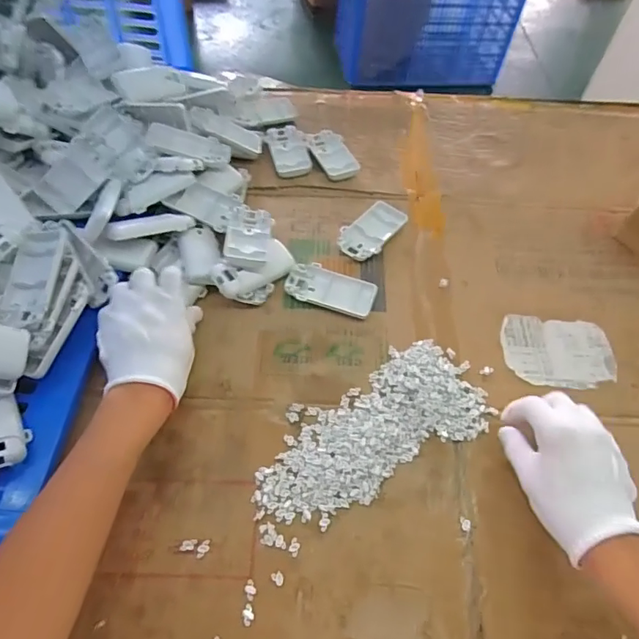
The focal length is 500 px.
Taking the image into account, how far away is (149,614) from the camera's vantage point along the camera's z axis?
39.1 cm

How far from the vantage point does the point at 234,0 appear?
2.130m

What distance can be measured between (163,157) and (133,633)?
45.6 cm

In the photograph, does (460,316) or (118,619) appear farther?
(460,316)

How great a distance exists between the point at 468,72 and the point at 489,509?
5.672ft

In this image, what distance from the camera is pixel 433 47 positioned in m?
1.709

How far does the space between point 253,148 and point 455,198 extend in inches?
10.63

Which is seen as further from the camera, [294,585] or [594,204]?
[594,204]

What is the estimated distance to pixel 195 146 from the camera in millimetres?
604

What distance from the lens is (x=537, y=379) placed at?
510mm

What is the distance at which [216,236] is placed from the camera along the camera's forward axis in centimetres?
57.9

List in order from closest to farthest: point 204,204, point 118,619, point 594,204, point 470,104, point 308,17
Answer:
point 118,619 → point 204,204 → point 594,204 → point 470,104 → point 308,17

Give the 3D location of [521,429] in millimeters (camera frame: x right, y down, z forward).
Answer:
(177, 97, 442)

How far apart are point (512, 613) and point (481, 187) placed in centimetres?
48.5

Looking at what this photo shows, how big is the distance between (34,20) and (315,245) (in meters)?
0.424

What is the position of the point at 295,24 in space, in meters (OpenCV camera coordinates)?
(-0.097, -1.203, 2.060)

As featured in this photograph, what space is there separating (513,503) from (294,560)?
195mm

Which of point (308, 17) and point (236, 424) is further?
point (308, 17)

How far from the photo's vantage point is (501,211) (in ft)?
2.083

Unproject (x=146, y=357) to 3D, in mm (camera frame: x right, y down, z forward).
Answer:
(-148, 33, 433)

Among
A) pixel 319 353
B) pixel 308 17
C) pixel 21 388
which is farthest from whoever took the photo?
pixel 308 17

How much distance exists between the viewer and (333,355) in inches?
20.26

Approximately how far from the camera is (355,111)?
0.743m
